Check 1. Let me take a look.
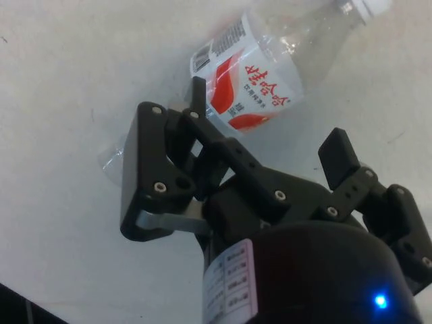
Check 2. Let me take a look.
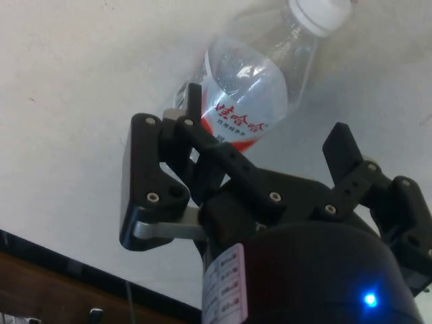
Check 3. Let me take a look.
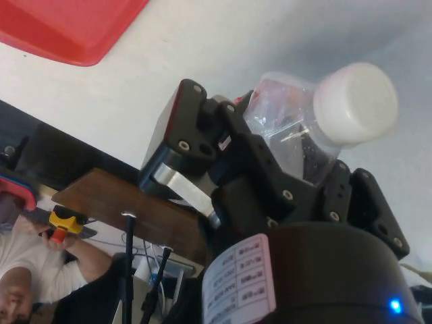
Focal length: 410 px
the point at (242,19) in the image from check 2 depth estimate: 270 mm
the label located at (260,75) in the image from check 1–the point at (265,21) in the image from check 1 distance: 42 mm
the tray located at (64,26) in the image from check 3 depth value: 400 mm
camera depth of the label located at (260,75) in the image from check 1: 248 mm
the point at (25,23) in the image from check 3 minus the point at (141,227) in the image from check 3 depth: -749 mm
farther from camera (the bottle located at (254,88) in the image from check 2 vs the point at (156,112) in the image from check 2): the point at (156,112) in the image from check 2
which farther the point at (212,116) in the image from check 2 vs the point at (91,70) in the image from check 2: the point at (91,70) in the image from check 2
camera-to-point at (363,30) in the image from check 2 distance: 269 mm
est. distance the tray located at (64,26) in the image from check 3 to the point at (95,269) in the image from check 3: 1501 mm
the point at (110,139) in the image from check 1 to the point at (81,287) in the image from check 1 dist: 286 mm
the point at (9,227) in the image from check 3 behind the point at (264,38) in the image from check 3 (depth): 888 mm
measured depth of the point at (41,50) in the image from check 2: 307 mm
